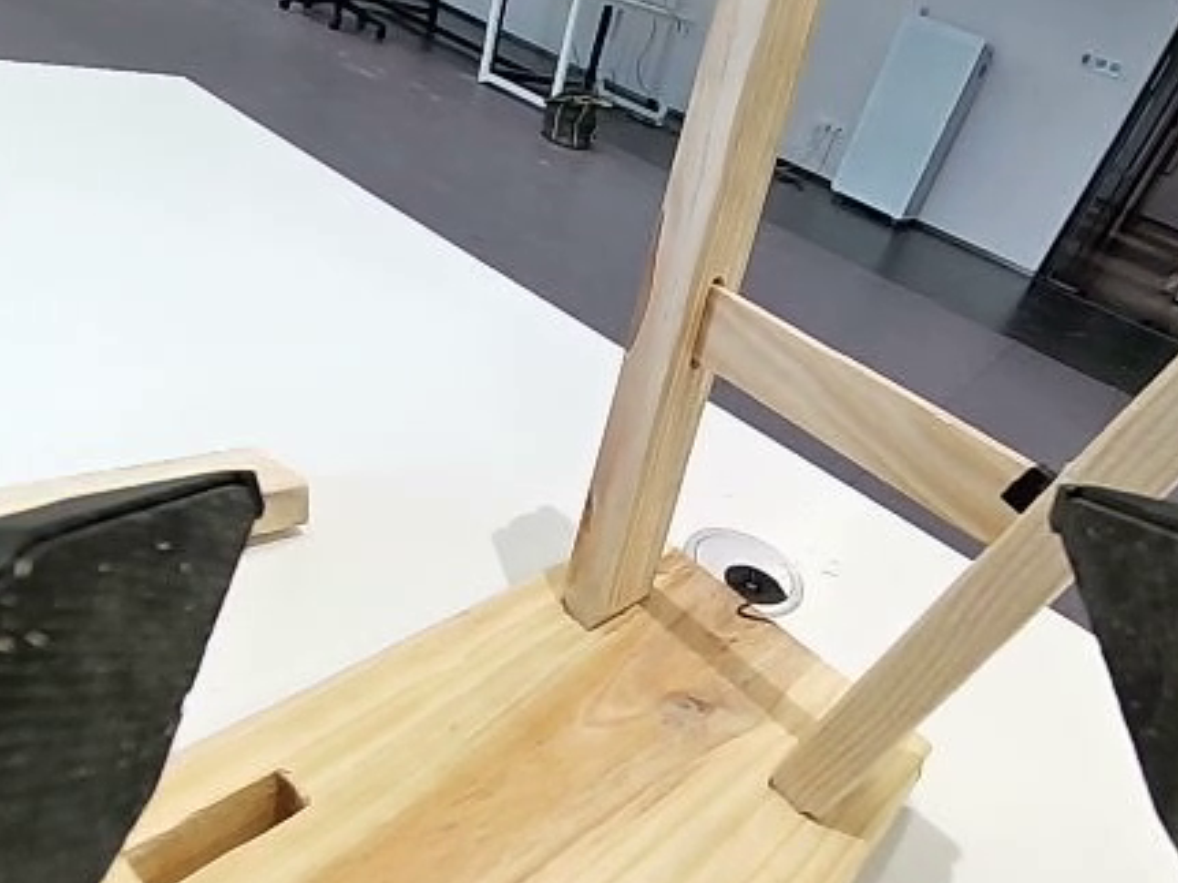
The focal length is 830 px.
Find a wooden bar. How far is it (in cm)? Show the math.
Position in the image: (944, 463)
Edge pixels: (706, 321), (1003, 500)
Apparent size = sqrt((1003 - 706)^2 + (500 - 321)^2) = 347 px
Physical size ≈ 10.4 cm
Distance from the camera = focal length * physical size / apparent size = 830 * 10.4 / 347 = 24.9 cm
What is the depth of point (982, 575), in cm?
21.5
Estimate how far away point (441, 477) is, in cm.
36.8
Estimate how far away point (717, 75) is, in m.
0.233
